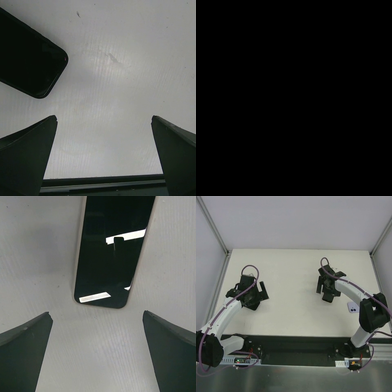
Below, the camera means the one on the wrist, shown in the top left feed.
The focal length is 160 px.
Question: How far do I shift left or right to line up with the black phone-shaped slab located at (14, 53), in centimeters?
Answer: 10.6 cm to the left

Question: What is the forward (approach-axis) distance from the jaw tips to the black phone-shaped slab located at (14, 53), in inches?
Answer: approximately 3.1 in

